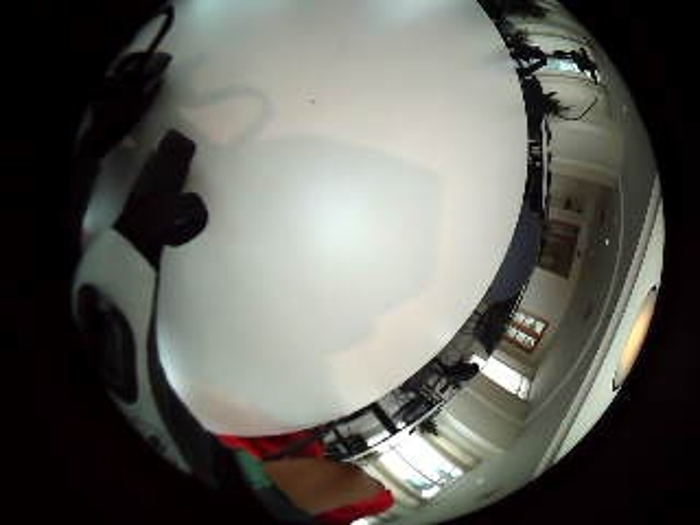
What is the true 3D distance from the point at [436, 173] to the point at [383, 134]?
4.7cm
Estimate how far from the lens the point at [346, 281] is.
9.3cm
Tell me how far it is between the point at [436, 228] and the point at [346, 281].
7.7cm
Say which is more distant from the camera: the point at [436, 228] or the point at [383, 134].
the point at [436, 228]
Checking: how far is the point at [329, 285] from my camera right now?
8.9cm
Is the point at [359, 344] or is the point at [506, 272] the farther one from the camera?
the point at [506, 272]
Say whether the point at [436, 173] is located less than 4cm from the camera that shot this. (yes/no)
no
